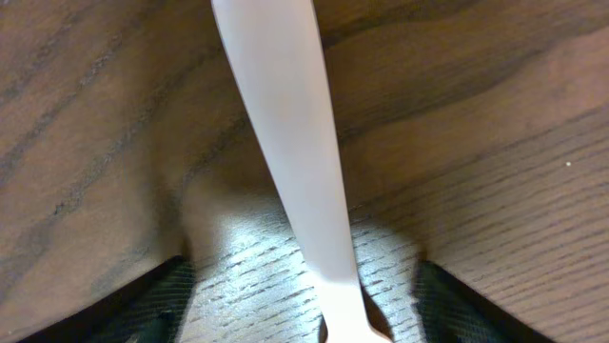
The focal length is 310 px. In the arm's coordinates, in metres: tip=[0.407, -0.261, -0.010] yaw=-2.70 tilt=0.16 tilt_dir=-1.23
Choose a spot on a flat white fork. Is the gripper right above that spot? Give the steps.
Flat white fork: pixel (285, 143)
Where the gripper would land: (300, 279)
Offset right in the image ≈ -0.004 m
Offset up in the image ≈ 0.044 m
Image right, in the arm's axes = (cos(yaw), sin(yaw)) = (cos(-2.70), sin(-2.70)) = (-0.904, -0.427)
Image up, in the arm's axes = (-sin(yaw), cos(yaw)) = (0.427, -0.904)
Move = offset right × image right + offset up × image up = -0.004 × (-0.904, -0.427) + 0.044 × (0.427, -0.904) = (0.022, -0.038) m
New position = tip + move = (0.407, -0.261) + (0.022, -0.038) = (0.429, -0.299) m
Distance to move = √(0.022² + (-0.038)²) = 0.044 m
Lined up (within 0.02 m)? 0.044 ≥ 0.02, so no
